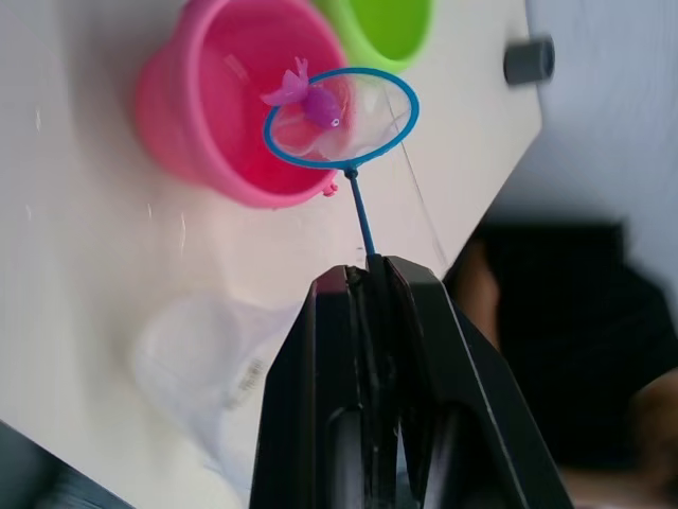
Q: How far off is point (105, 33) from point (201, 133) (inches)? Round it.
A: 4 inches or so.
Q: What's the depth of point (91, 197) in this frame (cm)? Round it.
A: About 24 centimeters from the camera.
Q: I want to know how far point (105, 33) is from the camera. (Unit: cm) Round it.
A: Roughly 23 centimeters from the viewpoint.
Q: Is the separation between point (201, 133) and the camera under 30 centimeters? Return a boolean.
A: True
